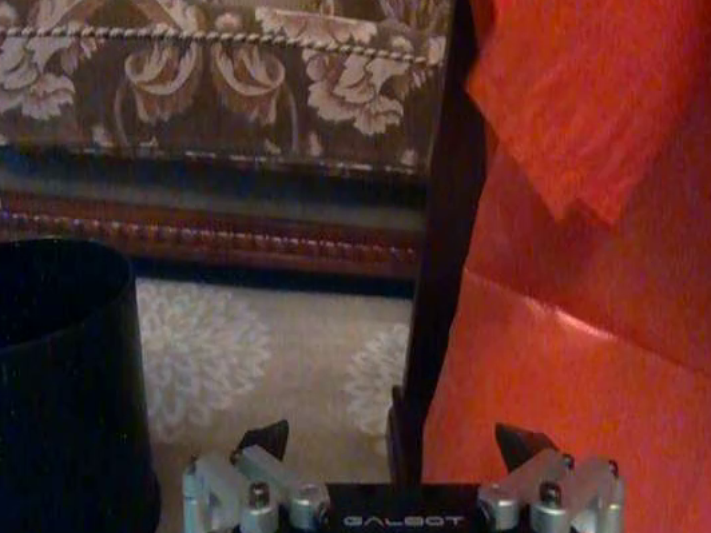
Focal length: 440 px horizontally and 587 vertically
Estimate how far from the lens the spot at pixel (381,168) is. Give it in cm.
around 85.8 cm
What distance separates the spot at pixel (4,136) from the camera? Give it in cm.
around 81.7 cm
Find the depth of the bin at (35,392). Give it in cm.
around 40.1 cm
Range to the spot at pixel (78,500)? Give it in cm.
around 45.6 cm
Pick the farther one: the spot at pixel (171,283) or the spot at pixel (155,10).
the spot at pixel (171,283)
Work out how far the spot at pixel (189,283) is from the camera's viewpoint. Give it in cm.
around 103.3 cm
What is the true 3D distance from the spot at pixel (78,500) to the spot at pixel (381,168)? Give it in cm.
around 62.4 cm
